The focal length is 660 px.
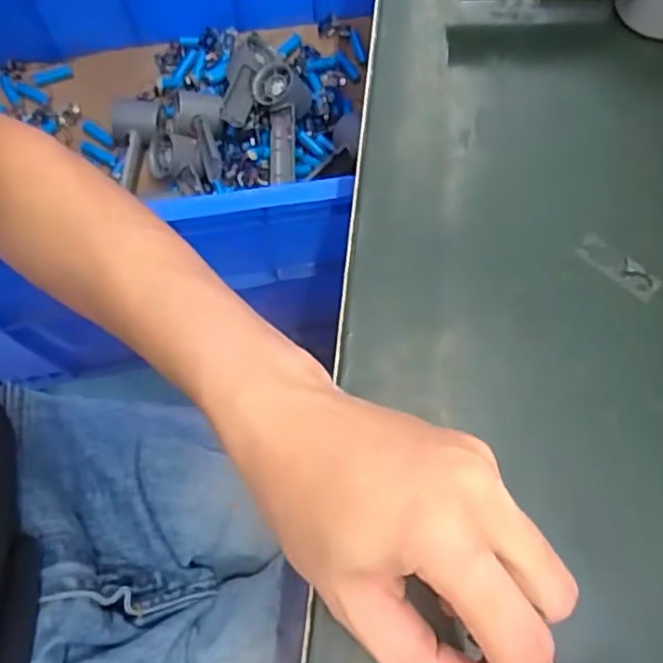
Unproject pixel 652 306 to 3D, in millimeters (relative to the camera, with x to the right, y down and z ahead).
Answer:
(164, -13, 332)

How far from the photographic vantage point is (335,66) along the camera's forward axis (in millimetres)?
850

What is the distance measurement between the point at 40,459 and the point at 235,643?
0.174 metres

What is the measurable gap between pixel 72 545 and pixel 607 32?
18.02 inches

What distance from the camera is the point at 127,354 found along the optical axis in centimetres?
74.8

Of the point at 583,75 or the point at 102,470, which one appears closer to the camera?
the point at 583,75

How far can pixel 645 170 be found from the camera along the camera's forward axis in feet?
1.155

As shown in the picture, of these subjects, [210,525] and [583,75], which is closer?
[583,75]

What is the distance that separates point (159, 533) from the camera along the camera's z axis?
0.437 meters

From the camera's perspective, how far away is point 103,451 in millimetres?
451

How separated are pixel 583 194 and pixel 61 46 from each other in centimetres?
74.0

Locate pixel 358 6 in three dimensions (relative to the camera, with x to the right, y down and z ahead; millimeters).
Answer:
(37, -437, 857)

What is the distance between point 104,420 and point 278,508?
271 mm

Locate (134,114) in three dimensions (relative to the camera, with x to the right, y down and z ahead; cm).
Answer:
(-24.2, -26.9, 81.1)

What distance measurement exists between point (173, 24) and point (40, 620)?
2.318 ft

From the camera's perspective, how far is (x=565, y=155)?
1.168 feet

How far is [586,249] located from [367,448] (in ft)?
0.605

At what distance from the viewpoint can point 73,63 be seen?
33.62 inches

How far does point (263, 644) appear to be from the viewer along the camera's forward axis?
0.415 m

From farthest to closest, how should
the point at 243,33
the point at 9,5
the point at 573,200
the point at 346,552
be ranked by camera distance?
the point at 243,33 → the point at 9,5 → the point at 573,200 → the point at 346,552

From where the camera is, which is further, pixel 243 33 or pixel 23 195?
pixel 243 33

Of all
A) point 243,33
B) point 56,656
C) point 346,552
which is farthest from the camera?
point 243,33

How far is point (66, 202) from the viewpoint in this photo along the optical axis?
0.320 m
